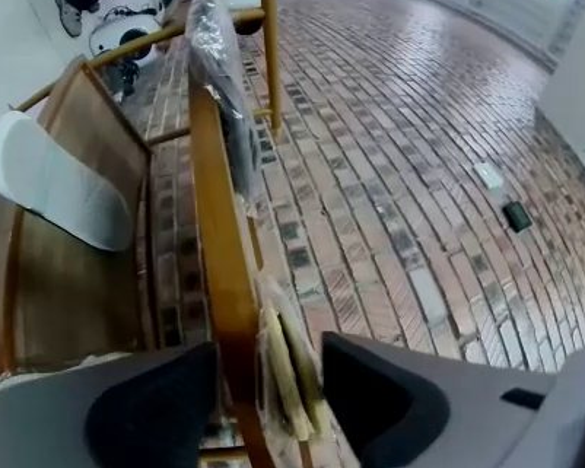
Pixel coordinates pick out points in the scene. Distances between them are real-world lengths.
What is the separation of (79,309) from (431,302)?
0.612 m

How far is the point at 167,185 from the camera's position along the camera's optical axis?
21.59 inches

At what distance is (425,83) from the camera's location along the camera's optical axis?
0.818m

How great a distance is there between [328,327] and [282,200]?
305 mm

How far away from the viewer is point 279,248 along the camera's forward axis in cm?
47.5

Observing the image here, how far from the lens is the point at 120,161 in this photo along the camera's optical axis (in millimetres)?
348

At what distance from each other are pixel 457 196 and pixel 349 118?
0.405 metres

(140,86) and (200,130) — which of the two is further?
(140,86)

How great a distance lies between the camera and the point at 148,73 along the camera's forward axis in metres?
0.923

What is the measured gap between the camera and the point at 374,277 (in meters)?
0.449

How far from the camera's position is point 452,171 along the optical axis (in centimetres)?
58.4

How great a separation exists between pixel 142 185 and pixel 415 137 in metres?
0.797

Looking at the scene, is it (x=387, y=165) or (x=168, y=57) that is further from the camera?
(x=168, y=57)

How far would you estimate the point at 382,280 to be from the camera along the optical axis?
17.58 inches

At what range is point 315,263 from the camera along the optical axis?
46.3cm

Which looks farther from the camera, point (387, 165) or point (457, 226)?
point (387, 165)

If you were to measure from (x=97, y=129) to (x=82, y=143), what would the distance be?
5.5 cm

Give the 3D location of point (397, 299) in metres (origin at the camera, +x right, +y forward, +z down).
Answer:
(0.217, 0.428, 0.134)

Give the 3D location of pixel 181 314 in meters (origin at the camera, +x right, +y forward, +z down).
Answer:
(-0.228, 0.408, 0.169)

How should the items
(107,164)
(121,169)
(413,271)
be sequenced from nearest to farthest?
(107,164) → (121,169) → (413,271)

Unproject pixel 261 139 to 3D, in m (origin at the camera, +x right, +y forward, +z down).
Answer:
(-0.088, 0.626, -0.287)

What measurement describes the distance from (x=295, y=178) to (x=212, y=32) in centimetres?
46.2

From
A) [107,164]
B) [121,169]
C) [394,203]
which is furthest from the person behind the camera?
[394,203]
